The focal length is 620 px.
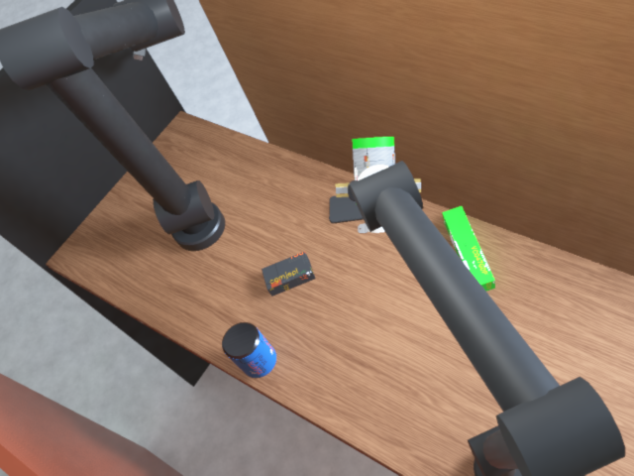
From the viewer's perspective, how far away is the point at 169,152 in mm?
1653

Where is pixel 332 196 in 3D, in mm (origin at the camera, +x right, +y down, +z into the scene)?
(35, -94, 1425)

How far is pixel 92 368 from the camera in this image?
240.7 cm

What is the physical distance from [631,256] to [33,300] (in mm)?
2284

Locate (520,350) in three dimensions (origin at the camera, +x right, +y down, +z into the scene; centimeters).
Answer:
(16.9, 9.3, 50.7)

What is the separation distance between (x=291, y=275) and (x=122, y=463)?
1.844 feet

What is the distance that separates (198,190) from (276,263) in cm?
23.4

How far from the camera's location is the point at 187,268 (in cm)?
143.4

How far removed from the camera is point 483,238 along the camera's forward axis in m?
1.274

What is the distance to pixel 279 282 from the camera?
130.9cm

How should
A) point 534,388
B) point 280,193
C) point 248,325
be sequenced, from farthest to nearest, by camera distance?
point 280,193 → point 248,325 → point 534,388

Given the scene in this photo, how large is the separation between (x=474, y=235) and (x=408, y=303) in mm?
192

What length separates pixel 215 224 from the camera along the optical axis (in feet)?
4.708

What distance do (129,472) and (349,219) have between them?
27.64 inches

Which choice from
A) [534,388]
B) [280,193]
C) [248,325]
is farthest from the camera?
[280,193]

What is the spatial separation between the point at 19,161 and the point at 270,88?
71.9 cm

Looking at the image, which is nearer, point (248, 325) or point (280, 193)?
point (248, 325)

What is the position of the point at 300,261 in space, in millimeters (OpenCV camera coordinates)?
(-34, 49, 1323)

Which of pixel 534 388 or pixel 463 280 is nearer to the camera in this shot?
pixel 534 388

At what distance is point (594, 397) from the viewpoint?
1.452ft

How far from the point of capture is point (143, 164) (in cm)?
120.0

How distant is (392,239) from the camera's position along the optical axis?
690 mm

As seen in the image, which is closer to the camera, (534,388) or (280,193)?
(534,388)
